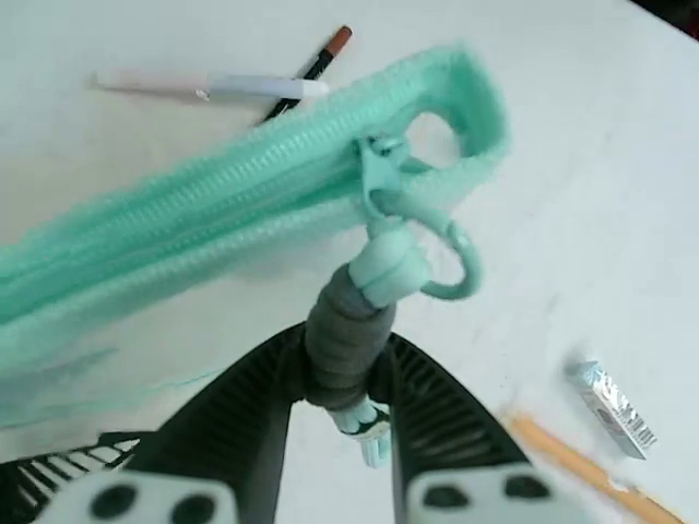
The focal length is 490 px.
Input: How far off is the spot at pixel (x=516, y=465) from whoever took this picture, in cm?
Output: 8.3 cm
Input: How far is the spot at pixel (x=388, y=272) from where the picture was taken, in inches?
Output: 4.1 in
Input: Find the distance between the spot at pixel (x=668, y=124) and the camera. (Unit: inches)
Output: 15.0 in
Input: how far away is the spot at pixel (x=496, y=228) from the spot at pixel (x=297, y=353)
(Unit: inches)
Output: 10.6 in
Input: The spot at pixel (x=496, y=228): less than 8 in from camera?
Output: no
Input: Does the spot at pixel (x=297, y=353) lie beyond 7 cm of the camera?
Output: yes
